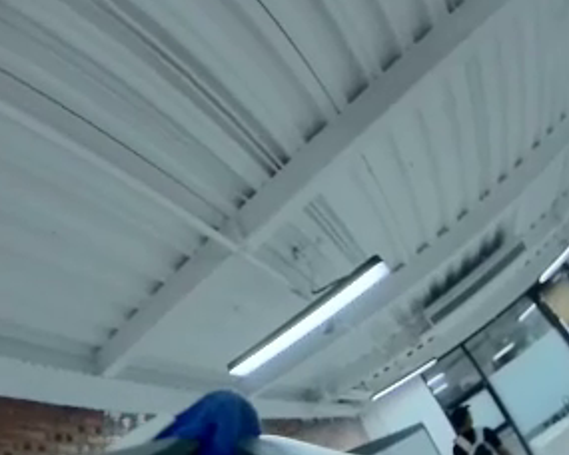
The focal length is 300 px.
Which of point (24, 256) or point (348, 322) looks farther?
point (348, 322)

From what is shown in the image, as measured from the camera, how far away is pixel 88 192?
107.8cm

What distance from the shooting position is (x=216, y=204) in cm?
142.9

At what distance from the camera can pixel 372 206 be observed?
1.958 metres

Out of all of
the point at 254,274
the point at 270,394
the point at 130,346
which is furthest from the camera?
the point at 270,394

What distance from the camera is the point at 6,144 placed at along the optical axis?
0.807 m

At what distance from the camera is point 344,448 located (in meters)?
3.787

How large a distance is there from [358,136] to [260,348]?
121.9 centimetres

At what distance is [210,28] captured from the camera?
0.985 metres

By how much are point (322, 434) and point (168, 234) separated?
3.650 metres

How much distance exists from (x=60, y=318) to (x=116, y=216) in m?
0.783

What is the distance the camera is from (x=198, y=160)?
125.7 cm

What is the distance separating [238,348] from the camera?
2378 mm

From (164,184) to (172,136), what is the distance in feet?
0.702

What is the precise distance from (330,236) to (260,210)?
69.4 cm

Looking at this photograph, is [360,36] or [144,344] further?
[144,344]

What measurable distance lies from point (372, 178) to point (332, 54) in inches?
29.63

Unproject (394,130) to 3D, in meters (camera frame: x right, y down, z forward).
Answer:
(0.585, -0.517, 1.652)

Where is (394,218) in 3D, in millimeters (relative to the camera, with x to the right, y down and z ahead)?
(753, -75, 2144)

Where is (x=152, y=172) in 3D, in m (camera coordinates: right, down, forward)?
(-0.528, -0.245, 1.181)

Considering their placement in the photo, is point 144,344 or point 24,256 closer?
point 24,256

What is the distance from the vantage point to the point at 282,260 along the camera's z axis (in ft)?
6.224

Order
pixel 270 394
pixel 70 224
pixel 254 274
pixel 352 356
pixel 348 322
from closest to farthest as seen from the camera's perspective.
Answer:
1. pixel 70 224
2. pixel 254 274
3. pixel 348 322
4. pixel 270 394
5. pixel 352 356
